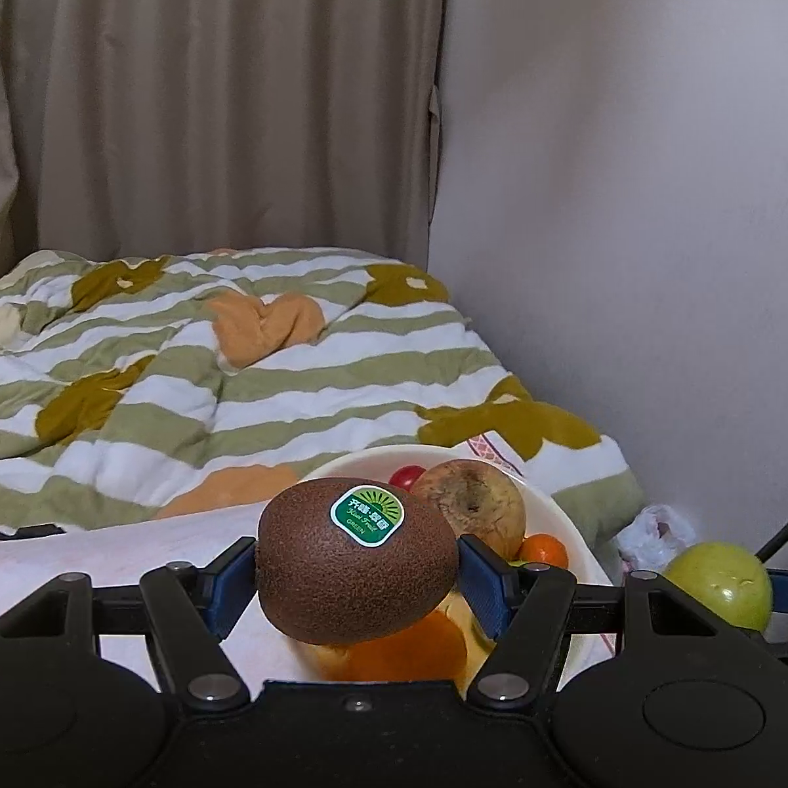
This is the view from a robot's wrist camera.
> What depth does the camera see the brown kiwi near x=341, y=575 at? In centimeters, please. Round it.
12 centimetres.
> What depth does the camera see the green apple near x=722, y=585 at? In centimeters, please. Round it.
14 centimetres.
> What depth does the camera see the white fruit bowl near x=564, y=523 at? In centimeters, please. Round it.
30 centimetres.
